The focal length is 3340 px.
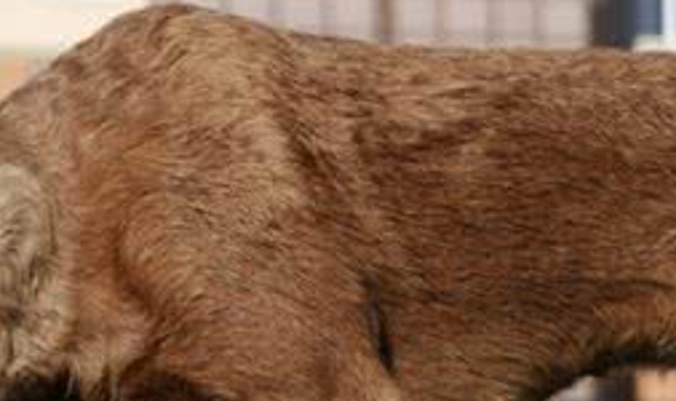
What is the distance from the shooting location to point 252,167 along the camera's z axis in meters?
5.88

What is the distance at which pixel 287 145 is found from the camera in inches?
234

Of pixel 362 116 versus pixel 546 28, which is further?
pixel 546 28

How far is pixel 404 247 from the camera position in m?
6.04

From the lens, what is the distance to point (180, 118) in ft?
19.4

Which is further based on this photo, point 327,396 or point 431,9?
point 431,9

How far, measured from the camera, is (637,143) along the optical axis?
241 inches

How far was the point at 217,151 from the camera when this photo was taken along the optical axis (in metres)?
5.88

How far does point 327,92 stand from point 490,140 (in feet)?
1.05

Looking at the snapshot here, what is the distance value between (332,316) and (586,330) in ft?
1.88

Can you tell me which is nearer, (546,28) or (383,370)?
(383,370)

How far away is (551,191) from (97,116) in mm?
858

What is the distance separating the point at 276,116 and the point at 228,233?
262 millimetres

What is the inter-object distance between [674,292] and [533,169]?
34 centimetres

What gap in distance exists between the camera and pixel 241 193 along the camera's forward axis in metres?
5.85

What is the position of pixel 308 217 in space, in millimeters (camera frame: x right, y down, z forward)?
(-52, 31, 5895)

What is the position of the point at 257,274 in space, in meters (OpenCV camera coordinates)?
(-0.14, 0.13, 5.81)

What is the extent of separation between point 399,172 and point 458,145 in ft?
0.42

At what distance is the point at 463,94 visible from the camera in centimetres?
615

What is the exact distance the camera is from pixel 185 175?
19.2 feet

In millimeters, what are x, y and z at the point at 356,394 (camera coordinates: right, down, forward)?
(32, 337, 5799)
